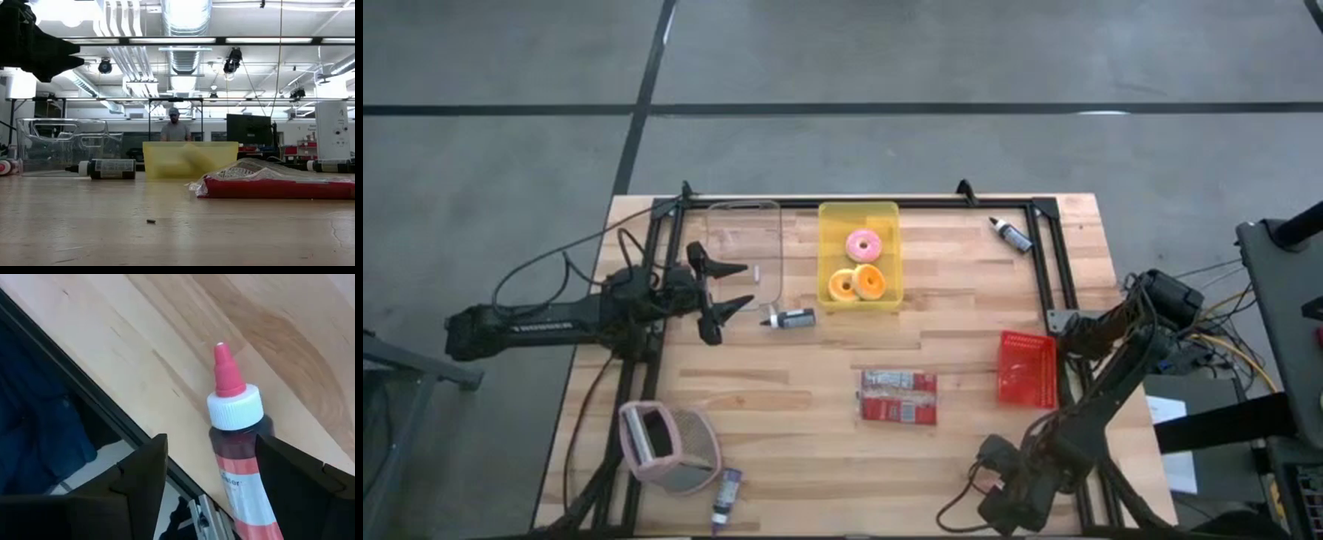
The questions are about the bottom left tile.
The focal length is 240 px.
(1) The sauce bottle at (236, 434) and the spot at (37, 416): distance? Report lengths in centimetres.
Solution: A straight line from the sauce bottle at (236, 434) to the spot at (37, 416) would be 51.2 centimetres long.
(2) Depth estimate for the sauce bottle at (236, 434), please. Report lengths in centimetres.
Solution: In camera coordinates, the sauce bottle at (236, 434) has a depth of 11.8 centimetres.
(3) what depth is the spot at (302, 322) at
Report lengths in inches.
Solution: The range from the camera to the spot at (302, 322) is 4.5 inches.
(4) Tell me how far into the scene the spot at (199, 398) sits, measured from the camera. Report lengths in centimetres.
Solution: The spot at (199, 398) appears at a camera distance of 15.2 centimetres.
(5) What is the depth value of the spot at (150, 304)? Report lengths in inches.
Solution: Measured from the camera, the spot at (150, 304) is 5.4 inches away.
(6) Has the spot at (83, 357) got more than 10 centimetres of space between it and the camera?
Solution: Yes
